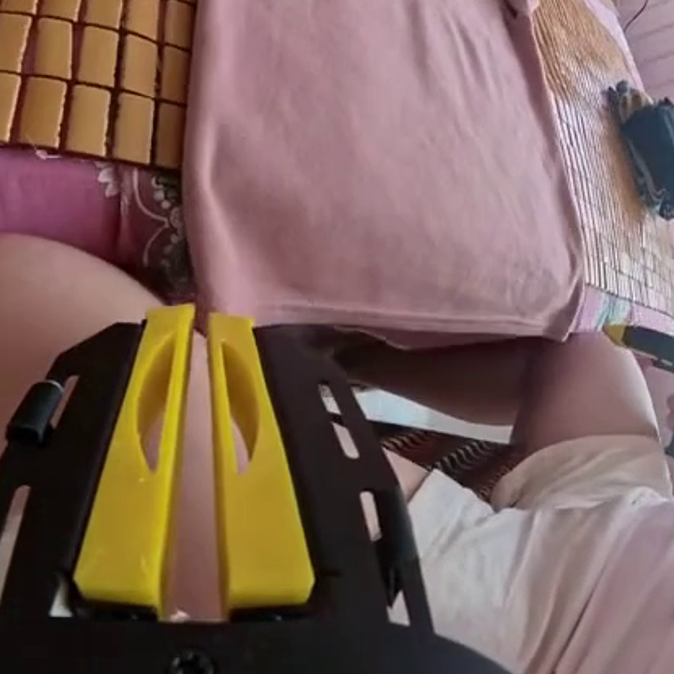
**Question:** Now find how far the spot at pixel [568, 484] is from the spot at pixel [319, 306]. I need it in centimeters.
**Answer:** 34.6 cm.

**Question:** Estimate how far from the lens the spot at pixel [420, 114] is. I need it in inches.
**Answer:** 16.4 in.

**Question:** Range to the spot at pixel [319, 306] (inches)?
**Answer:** 14.0 in.

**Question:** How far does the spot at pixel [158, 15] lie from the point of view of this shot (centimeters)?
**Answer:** 25.0 cm.

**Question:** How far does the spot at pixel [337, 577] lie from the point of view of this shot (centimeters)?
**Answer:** 6.7 cm.

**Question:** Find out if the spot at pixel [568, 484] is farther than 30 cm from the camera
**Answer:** Yes.

